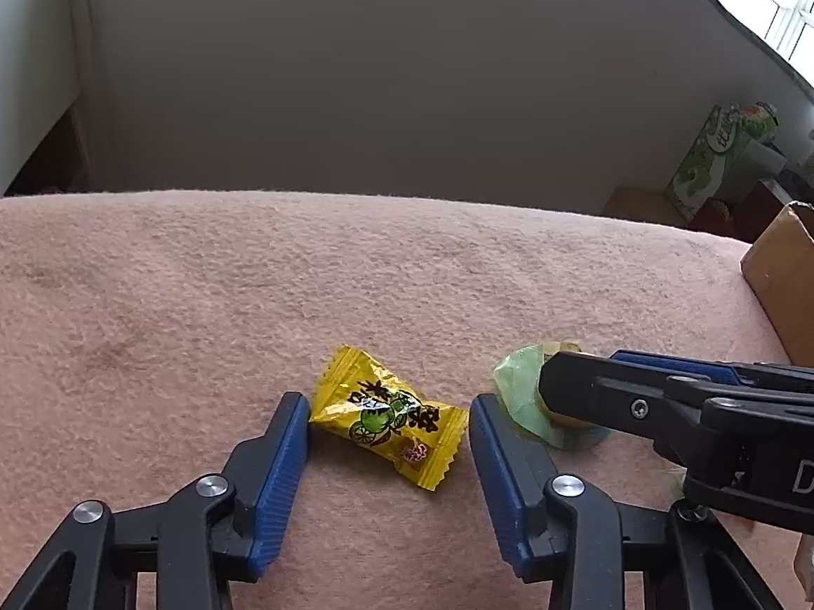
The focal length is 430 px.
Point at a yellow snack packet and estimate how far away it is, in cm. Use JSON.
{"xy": [361, 401], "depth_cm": 12.2}
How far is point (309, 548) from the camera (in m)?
0.099
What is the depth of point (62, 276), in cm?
13.3
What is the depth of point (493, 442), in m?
0.096
